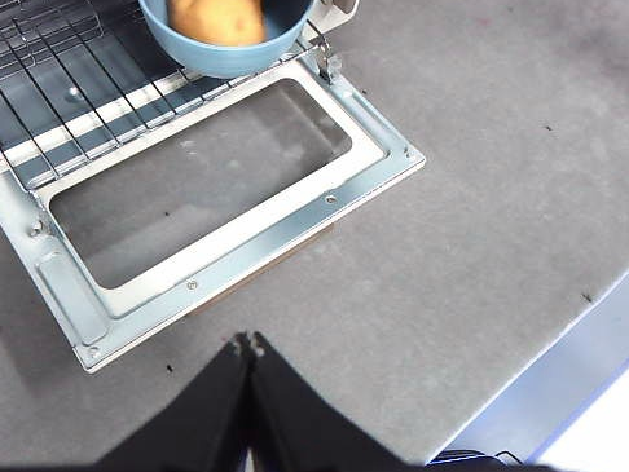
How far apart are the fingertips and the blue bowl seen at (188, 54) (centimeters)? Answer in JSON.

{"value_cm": 30.5}

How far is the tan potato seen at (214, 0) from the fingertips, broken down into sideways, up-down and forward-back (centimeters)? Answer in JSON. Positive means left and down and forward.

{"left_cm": 2.2, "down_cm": -7.9, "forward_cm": 29.9}

